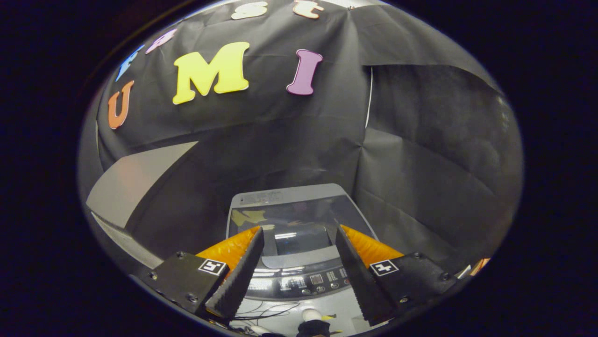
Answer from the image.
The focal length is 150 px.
Comparing pixel [223, 96] with pixel [337, 113], the object at greater depth is pixel [337, 113].
The direct distance between pixel [207, 253] and pixel [223, 96] works out to 65.6 cm.
The camera's distance to pixel [260, 144] comes out to 69.3 cm.
